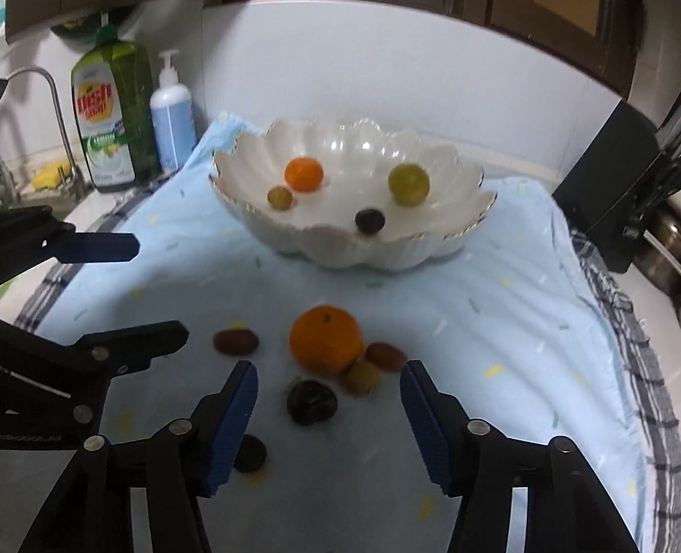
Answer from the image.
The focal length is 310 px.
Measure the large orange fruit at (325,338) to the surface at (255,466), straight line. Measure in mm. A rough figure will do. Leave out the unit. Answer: 86
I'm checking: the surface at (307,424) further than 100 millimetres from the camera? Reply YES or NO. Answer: YES
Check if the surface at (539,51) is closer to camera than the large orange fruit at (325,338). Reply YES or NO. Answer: NO
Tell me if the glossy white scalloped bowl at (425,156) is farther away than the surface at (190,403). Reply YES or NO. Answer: YES
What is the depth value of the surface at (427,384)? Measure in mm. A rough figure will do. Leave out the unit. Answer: 99
